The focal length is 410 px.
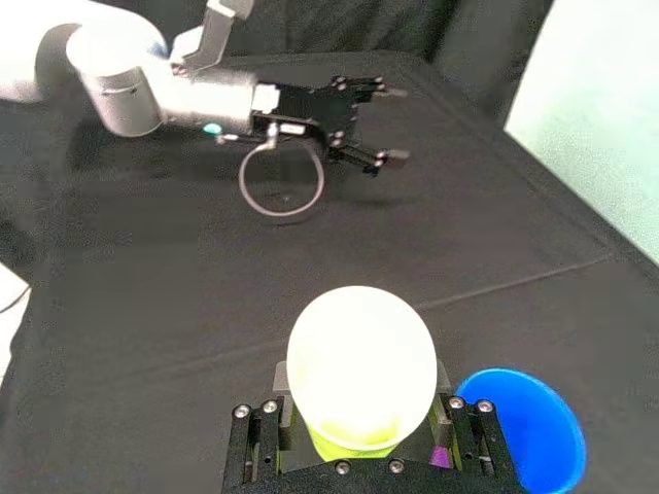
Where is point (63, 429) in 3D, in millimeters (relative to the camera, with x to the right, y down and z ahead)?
(-183, 120, 272)

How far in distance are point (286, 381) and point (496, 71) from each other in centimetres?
81.6

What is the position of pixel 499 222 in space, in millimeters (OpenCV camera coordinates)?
(188, -35, 458)

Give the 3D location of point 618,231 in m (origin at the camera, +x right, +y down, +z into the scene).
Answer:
(0.327, -0.026, 0.461)

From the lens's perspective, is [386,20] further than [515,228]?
Yes

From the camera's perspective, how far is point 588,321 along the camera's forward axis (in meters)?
0.369

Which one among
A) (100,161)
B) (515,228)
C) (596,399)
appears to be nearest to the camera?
(596,399)

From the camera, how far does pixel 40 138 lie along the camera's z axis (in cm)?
82.8

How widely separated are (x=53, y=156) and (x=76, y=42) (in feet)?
2.186

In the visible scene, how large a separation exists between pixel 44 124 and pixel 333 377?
0.916 metres

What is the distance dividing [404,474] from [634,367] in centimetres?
32.3

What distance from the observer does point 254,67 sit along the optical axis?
0.702 meters

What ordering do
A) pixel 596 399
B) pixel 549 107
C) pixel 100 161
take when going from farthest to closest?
1. pixel 549 107
2. pixel 100 161
3. pixel 596 399

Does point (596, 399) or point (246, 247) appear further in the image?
point (246, 247)

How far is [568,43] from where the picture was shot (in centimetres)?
78.0

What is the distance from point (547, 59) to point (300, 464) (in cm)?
91.2

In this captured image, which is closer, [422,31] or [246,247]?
[246,247]

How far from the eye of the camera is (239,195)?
0.458 metres

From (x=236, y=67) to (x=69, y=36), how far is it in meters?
0.379

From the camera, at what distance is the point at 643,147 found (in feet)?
2.221

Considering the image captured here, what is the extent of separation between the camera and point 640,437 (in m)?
0.297

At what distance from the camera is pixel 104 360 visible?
12.15 inches

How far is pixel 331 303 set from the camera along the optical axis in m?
0.170
